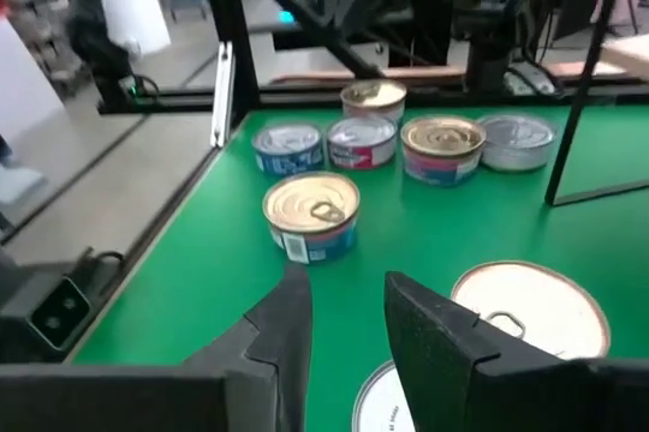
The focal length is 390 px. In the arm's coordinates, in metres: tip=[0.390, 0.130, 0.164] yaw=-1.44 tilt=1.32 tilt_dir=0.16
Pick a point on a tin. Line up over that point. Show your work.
Tin: pixel (311, 202)
Where the gripper would land: below the image
Offset right in the image ≈ -0.025 m
Offset up in the image ≈ 0.226 m
Image right, in the arm's axes = (cos(yaw), sin(yaw)) = (cos(-1.44), sin(-1.44)) = (0.130, -0.991)
Image up, in the arm's axes = (-sin(yaw), cos(yaw)) = (0.991, 0.130)
Move = offset right × image right + offset up × image up = -0.025 × (0.130, -0.991) + 0.226 × (0.991, 0.130) = (0.221, 0.054) m
Goal = tip + move = (0.390, 0.130) + (0.221, 0.054) = (0.611, 0.184) m
Length of the move = √(0.221² + 0.054²) = 0.228 m
Lined up to begin with (within 0.02 m)? 0.228 ≥ 0.02, so no
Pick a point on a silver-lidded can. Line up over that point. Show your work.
Silver-lidded can: pixel (519, 133)
Where the gripper would land: below the image
Offset right in the image ≈ 0.207 m
Offset up in the image ≈ 0.330 m
Image right, in the arm's axes = (cos(yaw), sin(yaw)) = (cos(-1.44), sin(-1.44)) = (0.130, -0.991)
Image up, in the arm's axes = (-sin(yaw), cos(yaw)) = (0.991, 0.130)
Move = offset right × image right + offset up × image up = 0.207 × (0.130, -0.991) + 0.330 × (0.991, 0.130) = (0.354, -0.162) m
Goal = tip + move = (0.390, 0.130) + (0.354, -0.162) = (0.744, -0.032) m
Length of the move = √(0.354² + (-0.162)²) = 0.389 m
Lined up to begin with (within 0.02 m)? 0.389 ≥ 0.02, so no
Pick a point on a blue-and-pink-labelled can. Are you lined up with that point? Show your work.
Blue-and-pink-labelled can: pixel (442, 139)
Where the gripper would land: below the image
Offset right in the image ≈ 0.119 m
Offset up in the image ≈ 0.318 m
Image right, in the arm's axes = (cos(yaw), sin(yaw)) = (cos(-1.44), sin(-1.44)) = (0.130, -0.991)
Image up, in the arm's axes = (-sin(yaw), cos(yaw)) = (0.991, 0.130)
Move = offset right × image right + offset up × image up = 0.119 × (0.130, -0.991) + 0.318 × (0.991, 0.130) = (0.331, -0.077) m
Goal = tip + move = (0.390, 0.130) + (0.331, -0.077) = (0.721, 0.053) m
Length of the move = √(0.331² + (-0.077)²) = 0.340 m
Lined up (within 0.02 m)? 0.340 ≥ 0.02, so no
